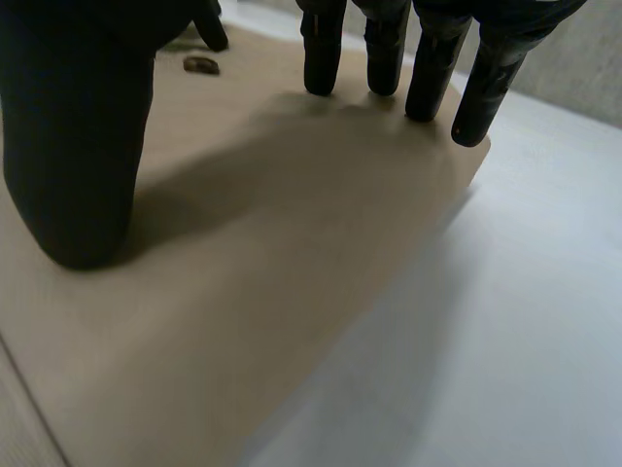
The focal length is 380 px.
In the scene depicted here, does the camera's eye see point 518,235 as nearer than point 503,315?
No

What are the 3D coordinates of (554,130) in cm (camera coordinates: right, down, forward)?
(26.3, -10.6, 40.4)

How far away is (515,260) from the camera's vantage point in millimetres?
193

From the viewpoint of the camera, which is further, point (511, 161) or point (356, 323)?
point (511, 161)

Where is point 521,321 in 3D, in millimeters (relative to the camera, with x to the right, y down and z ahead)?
(89, 38, 159)

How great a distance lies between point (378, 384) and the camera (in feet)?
0.408

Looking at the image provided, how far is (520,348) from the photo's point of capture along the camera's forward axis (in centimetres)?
14.7

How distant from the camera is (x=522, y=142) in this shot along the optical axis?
34.8cm

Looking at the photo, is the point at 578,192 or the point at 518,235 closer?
the point at 518,235

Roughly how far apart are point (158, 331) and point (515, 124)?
1.362ft

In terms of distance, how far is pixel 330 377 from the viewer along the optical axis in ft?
0.408

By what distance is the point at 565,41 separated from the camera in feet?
1.592

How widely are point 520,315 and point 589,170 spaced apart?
9.19 inches

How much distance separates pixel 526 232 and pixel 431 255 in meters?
0.084

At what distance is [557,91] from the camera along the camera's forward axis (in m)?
0.509

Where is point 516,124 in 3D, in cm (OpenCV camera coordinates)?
(21.7, -11.0, 39.5)

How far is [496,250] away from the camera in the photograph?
19.7 cm

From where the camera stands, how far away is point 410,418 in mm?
117

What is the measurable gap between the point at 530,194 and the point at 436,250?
12.7 cm

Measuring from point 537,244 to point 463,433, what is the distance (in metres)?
0.133

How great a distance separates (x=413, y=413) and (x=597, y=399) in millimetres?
71

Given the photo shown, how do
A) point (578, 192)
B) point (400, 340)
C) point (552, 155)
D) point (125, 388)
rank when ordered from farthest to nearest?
point (552, 155), point (578, 192), point (400, 340), point (125, 388)

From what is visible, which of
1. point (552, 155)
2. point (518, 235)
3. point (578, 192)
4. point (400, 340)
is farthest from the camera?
point (552, 155)
